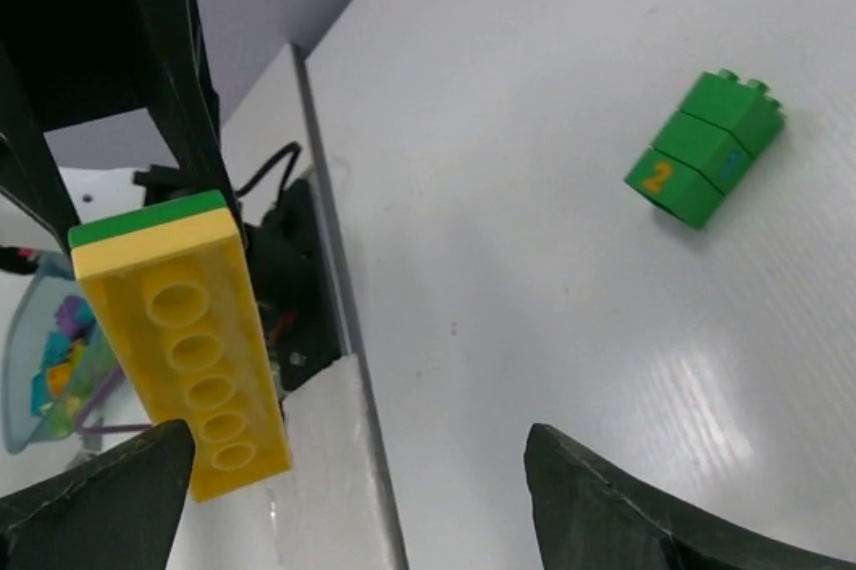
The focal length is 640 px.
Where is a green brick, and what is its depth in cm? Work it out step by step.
Pixel: (659, 176)
Edges: (636, 161), (713, 212)
Span in the image = √((713 − 636)² + (212 − 161)²) = 92 px
True span ≈ 4.3 cm
Depth = focal length × true span / span in the image = 640 × 4.3 / 92 = 29.9 cm
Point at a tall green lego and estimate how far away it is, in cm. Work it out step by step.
Pixel: (727, 120)
Edges: (672, 116), (745, 171)
Span in the image = √((745 − 672)² + (171 − 116)²) = 91 px
True span ≈ 4.2 cm
Depth = focal length × true span / span in the image = 640 × 4.2 / 91 = 29.5 cm
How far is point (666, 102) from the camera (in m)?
0.33
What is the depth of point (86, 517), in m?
0.10
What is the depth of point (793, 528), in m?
0.25
